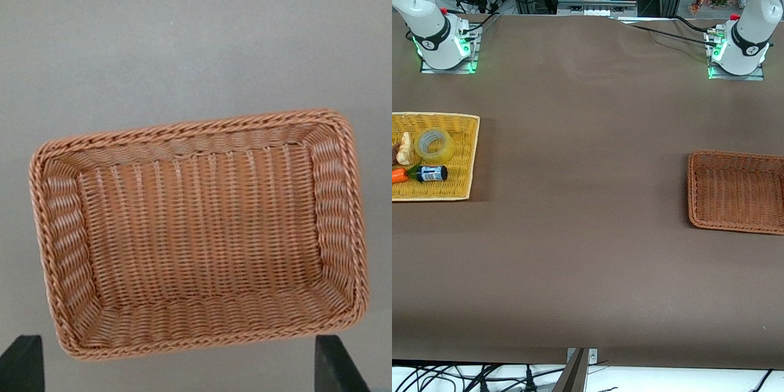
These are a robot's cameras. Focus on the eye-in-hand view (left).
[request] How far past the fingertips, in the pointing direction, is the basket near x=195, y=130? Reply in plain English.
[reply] Counting only the direction the gripper points, the basket near x=195, y=130 is ahead of the jaw tips by 12.8 inches.
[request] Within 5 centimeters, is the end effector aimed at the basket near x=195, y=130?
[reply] nope
